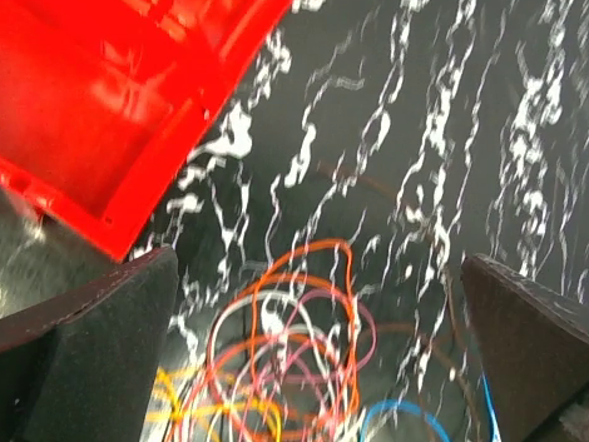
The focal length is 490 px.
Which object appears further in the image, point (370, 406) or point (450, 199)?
point (450, 199)

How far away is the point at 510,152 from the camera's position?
464 millimetres

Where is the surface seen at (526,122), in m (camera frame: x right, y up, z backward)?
(0.239, 0.102, -0.481)

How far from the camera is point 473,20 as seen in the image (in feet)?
1.565

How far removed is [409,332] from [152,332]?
0.290 metres

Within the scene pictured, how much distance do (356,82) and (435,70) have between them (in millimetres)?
91

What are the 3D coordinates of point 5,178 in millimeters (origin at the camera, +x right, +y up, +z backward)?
(-127, 19, -222)

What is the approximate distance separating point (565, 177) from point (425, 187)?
18.8 centimetres

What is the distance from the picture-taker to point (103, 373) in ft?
0.336

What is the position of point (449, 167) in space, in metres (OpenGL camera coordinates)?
(0.139, 0.049, -0.428)

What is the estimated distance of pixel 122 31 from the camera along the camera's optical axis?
11.15 inches

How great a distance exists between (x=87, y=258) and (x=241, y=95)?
0.155m

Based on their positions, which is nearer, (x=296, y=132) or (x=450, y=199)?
(x=296, y=132)

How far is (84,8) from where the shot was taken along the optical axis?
0.279 meters

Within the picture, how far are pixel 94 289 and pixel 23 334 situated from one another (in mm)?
25

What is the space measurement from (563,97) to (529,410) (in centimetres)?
51.5

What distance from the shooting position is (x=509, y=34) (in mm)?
495

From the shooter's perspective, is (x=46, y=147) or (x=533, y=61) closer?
(x=46, y=147)

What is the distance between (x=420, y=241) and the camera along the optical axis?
40.1 cm

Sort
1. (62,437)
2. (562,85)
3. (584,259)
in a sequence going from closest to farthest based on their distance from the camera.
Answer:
1. (62,437)
2. (584,259)
3. (562,85)

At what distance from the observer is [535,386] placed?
9.6 centimetres

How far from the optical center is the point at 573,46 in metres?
0.537

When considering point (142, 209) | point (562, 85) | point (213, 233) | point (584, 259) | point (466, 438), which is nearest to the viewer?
point (142, 209)
